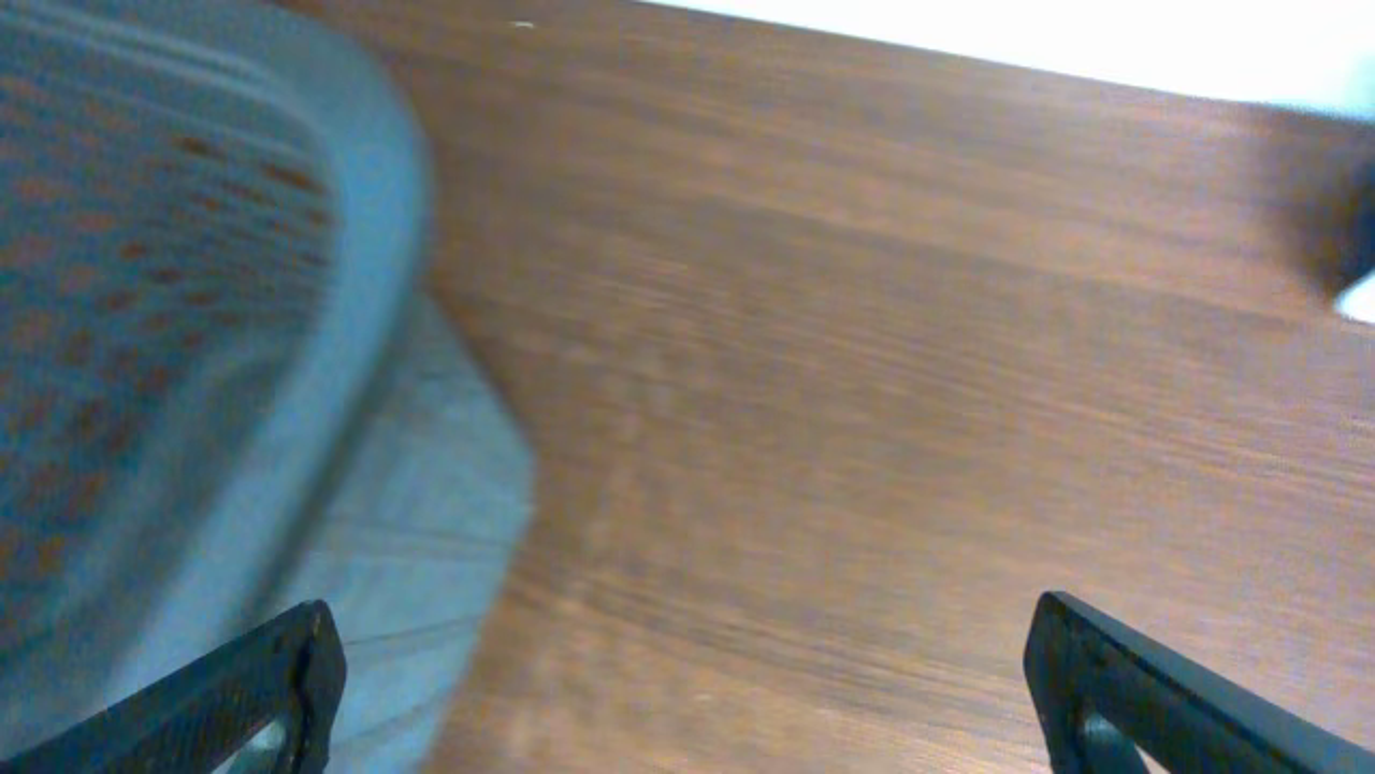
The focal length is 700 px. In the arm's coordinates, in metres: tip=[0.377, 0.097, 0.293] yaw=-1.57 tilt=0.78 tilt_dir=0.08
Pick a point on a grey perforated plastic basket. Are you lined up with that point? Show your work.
Grey perforated plastic basket: at (265, 459)
Going straight down, the gripper lands at: (730, 625)
Gap right in the picture ~ -0.083 m
Gap up in the picture ~ 0.031 m
Picture right, in the arm's axes = (cos(yaw), sin(yaw)) = (cos(-1.57), sin(-1.57)) = (0.001, -1.000)
Picture up, in the arm's axes = (-sin(yaw), cos(yaw)) = (1.000, 0.001)
Move = gap right * picture right + gap up * picture up = -0.083 * (0.001, -1.000) + 0.031 * (1.000, 0.001) = (0.031, 0.083) m
New position = tip + move = (0.377, 0.097) + (0.031, 0.083) = (0.408, 0.180) m
Distance to move = sqrt(0.031**2 + 0.083**2) = 0.089 m
Lined up (within 0.02 m)? 0.089 >= 0.02, so no
